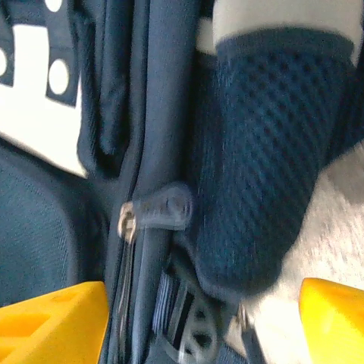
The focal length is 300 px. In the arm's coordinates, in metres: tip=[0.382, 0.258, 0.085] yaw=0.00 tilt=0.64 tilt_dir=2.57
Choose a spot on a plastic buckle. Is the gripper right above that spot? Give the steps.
Plastic buckle: at (193, 334)
Going straight down, the gripper lands at: (204, 293)
Error right in the image ≈ -0.004 m
Error up in the image ≈ -0.015 m
Image right, in the arm's axes = (cos(yaw), sin(yaw)) = (cos(0.00), sin(0.00)) = (1.000, 0.000)
Image up, in the arm's axes = (-sin(yaw), cos(yaw)) = (0.000, 1.000)
Move = error right * image right + error up * image up = -0.004 * (1.000, 0.000) + (-0.015) * (0.000, 1.000) = (-0.004, -0.015) m
Goal = tip + move = (0.382, 0.258) + (-0.004, -0.015) = (0.378, 0.243) m
Distance to move = sqrt((-0.004)^2 + (-0.015)^2) = 0.016 m
Lined up (within 0.02 m)? 0.016 < 0.02, so yes
